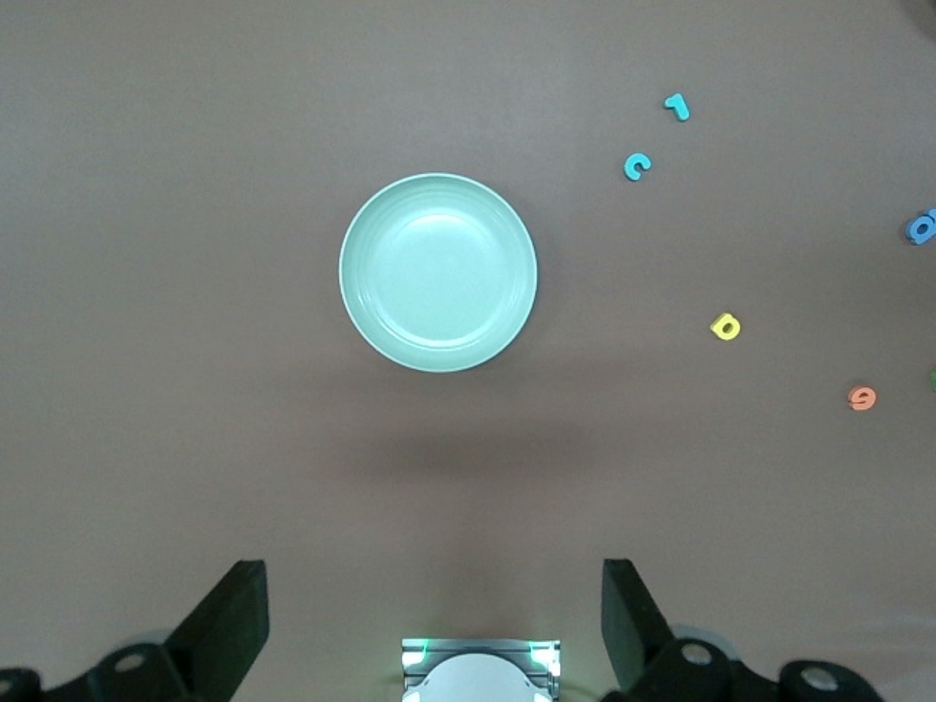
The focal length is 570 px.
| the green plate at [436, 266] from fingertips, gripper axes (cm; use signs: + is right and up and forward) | (-2.7, 11.8, 42.9) |
